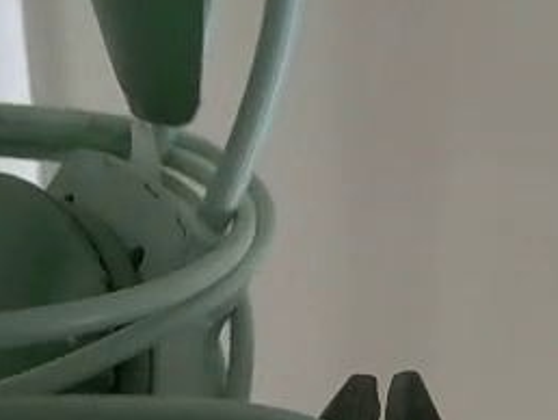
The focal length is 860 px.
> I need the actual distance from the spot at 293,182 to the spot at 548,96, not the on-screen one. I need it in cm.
I'd say 18.1 cm.
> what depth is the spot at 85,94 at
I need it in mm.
640 mm, roughly.
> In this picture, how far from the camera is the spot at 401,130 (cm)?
Roughly 54.3 cm from the viewpoint.
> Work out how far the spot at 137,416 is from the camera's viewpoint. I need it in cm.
9.9 cm from the camera.
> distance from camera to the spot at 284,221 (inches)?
23.6 in.
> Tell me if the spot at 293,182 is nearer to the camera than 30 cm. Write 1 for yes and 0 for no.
0
